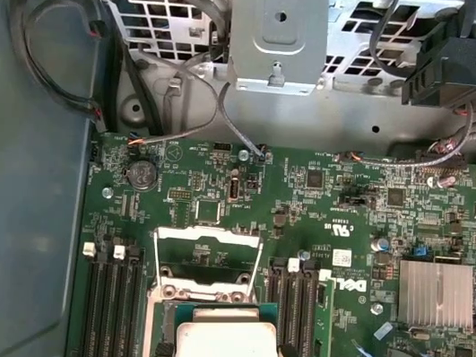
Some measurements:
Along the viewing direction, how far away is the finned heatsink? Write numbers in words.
Twenty-three centimetres.

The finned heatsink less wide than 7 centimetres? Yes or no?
Yes.

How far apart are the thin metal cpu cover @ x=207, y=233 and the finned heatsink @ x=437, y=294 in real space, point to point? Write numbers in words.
Sixteen centimetres.

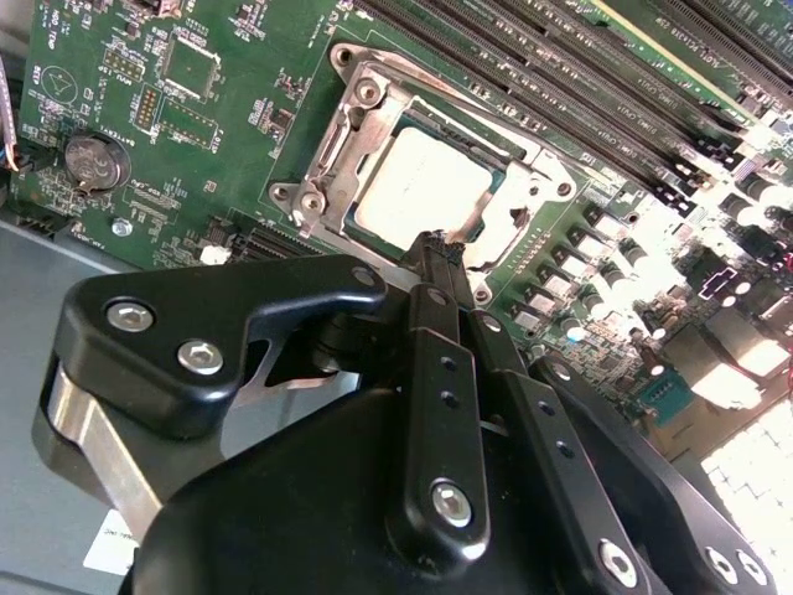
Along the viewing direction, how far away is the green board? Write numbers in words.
Seventeen centimetres.

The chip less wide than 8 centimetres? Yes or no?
Yes.

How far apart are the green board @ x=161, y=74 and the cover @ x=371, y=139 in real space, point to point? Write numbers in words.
Eight centimetres.

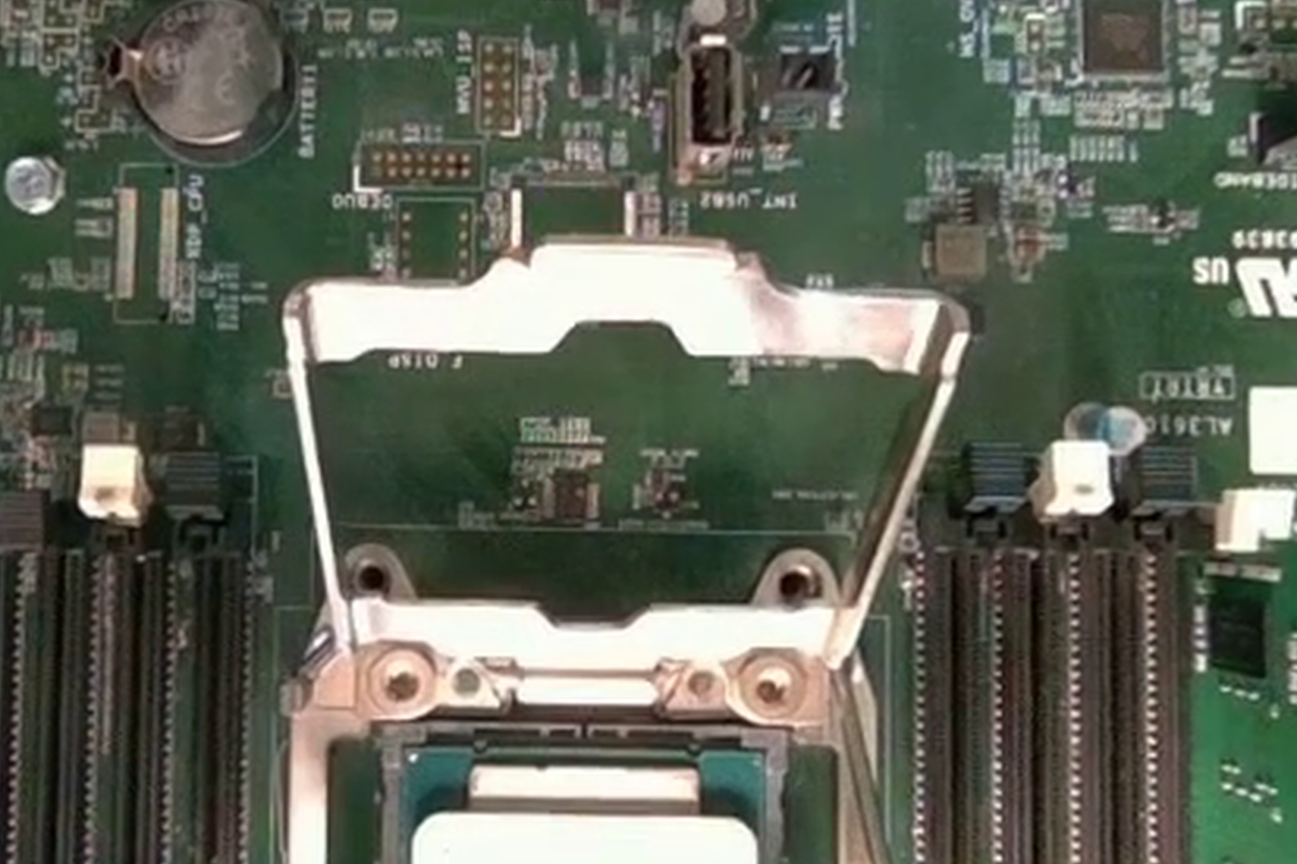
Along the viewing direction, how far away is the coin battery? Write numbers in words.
Sixteen centimetres.

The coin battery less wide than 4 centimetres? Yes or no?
Yes.

